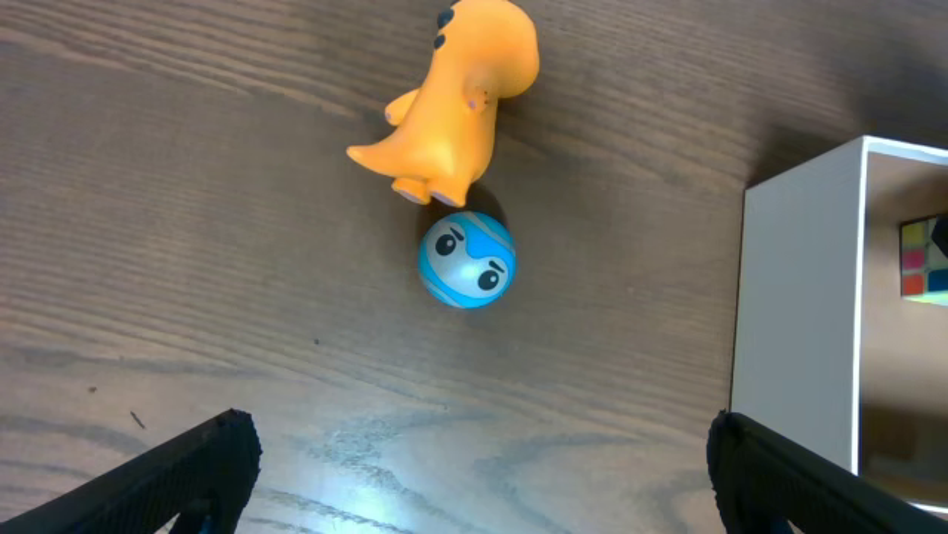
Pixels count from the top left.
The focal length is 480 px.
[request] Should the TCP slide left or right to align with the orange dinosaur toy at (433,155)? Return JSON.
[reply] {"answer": "left"}
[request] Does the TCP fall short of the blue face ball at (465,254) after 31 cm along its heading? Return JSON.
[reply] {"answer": false}
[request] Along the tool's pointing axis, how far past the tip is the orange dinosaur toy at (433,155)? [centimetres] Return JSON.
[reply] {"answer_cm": 20.6}
